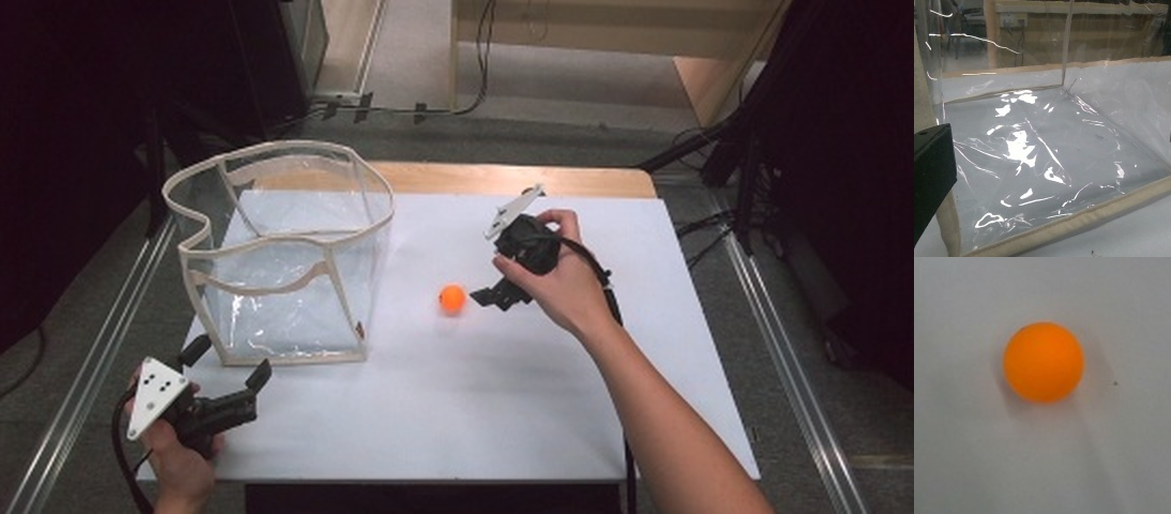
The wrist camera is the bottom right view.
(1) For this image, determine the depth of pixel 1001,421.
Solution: I'd say 204mm.
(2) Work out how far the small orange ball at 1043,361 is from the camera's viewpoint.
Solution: Estimated at 177mm.
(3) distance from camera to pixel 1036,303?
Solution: The depth is 224mm.
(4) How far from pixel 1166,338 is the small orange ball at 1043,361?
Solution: 83mm or so.
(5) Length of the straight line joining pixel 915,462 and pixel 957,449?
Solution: Estimated: 23mm.
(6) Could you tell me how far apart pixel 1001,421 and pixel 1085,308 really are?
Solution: Straight line: 82mm.
